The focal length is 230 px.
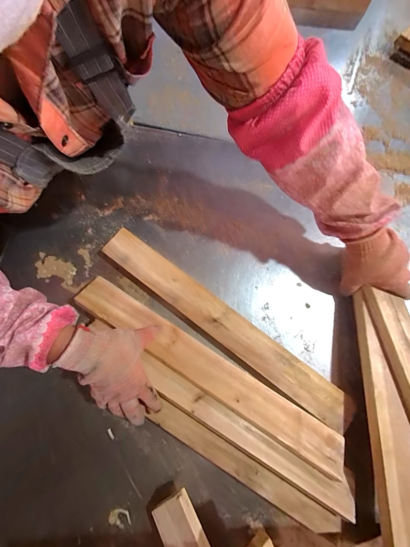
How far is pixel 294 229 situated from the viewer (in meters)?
0.461

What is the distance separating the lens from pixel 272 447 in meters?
0.345

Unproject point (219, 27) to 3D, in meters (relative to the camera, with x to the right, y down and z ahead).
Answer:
(0.011, -0.191, 0.180)

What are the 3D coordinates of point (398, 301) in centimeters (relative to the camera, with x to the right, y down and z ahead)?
(32.2, 4.6, 38.5)

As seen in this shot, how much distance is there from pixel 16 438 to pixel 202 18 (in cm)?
58.3

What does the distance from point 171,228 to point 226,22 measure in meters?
0.309

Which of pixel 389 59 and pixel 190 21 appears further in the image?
pixel 389 59

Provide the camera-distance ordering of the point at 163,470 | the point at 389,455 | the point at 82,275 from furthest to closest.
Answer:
the point at 82,275 > the point at 163,470 > the point at 389,455

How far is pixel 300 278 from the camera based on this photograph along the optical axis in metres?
0.442

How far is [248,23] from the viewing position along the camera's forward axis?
180 mm

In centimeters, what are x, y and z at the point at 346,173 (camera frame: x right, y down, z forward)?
(16.9, -11.9, 27.6)

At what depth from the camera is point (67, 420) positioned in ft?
1.249

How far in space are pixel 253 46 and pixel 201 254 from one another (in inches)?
11.87

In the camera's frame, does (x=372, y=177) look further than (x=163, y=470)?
No

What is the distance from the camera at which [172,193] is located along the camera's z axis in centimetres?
47.3

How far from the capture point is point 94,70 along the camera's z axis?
0.202 metres

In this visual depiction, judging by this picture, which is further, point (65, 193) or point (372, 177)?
point (65, 193)

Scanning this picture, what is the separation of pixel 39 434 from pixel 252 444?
34.0cm

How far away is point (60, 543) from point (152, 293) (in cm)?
38.6

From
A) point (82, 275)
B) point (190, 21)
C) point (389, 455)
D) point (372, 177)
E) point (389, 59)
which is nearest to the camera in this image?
point (190, 21)

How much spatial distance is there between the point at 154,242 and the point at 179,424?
31.6 centimetres

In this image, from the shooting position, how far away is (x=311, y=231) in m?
0.459

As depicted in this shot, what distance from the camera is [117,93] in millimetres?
240
